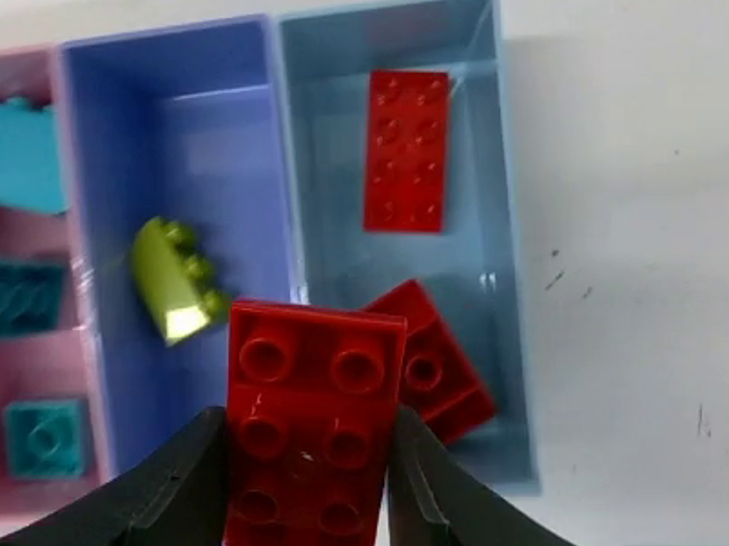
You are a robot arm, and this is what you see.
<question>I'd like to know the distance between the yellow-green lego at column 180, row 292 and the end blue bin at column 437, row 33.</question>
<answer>14 centimetres</answer>
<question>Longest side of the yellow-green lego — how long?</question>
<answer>5 centimetres</answer>
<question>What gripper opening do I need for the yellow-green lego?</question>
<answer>3 centimetres</answer>
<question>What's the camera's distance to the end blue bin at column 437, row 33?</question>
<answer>26 centimetres</answer>
